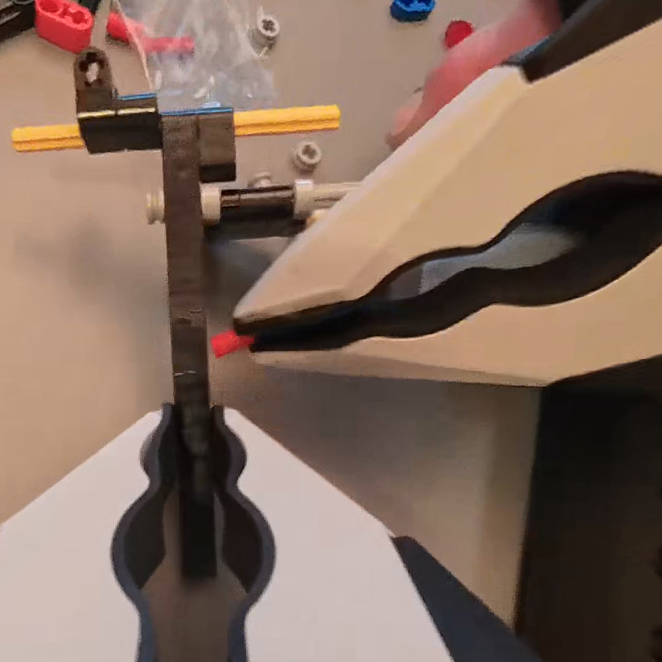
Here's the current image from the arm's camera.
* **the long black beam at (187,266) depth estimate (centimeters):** 14.1
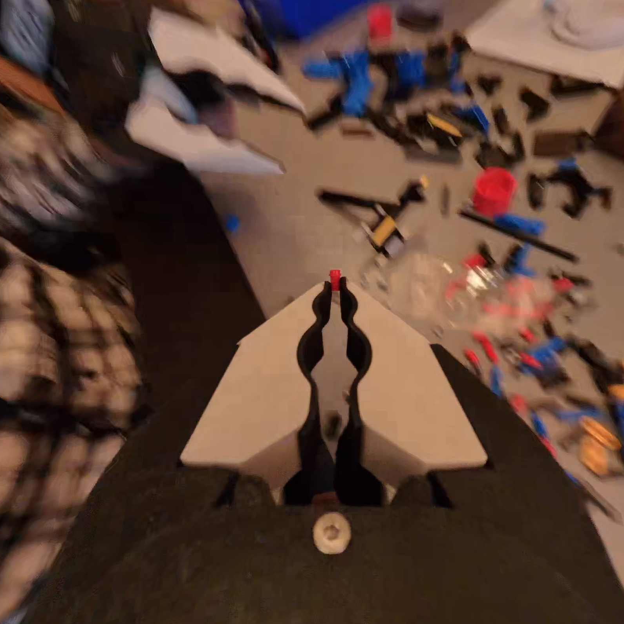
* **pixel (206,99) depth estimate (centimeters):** 26.1
